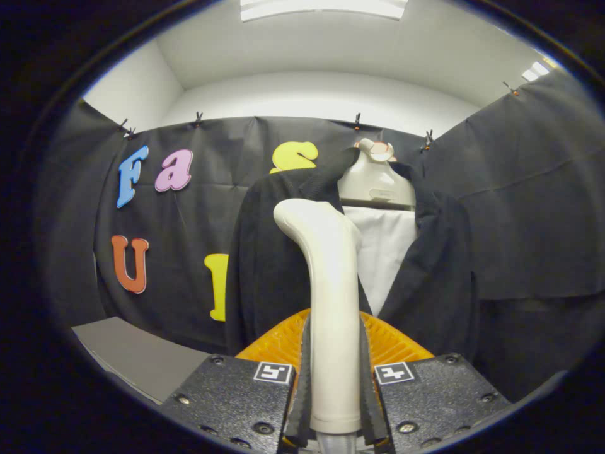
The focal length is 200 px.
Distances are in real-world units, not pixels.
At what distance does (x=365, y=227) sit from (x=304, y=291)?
4.91 inches

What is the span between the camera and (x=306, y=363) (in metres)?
0.07

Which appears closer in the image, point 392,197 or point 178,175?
point 392,197

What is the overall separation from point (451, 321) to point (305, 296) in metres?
0.23

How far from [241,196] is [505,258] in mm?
896

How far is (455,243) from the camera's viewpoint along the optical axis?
250 millimetres

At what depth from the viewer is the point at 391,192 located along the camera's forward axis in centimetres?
29.0

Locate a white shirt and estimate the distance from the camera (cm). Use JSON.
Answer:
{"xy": [386, 251], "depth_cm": 25.2}

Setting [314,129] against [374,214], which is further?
[314,129]

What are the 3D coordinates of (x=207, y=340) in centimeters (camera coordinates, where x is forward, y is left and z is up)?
(63.3, 42.2, -51.5)

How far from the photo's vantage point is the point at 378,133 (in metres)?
0.84

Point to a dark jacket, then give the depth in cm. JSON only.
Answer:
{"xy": [263, 265], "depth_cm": 24.6}

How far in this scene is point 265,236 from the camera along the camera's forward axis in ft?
0.84

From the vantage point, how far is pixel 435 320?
0.21 m

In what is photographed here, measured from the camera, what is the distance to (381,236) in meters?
0.26

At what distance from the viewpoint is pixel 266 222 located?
0.864 feet

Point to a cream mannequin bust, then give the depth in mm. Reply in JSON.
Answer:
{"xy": [375, 180], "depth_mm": 300}

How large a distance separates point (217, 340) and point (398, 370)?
33.00 inches

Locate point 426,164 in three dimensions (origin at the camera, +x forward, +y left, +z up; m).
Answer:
(0.768, -0.556, 0.339)

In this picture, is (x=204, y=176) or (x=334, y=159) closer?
(x=334, y=159)
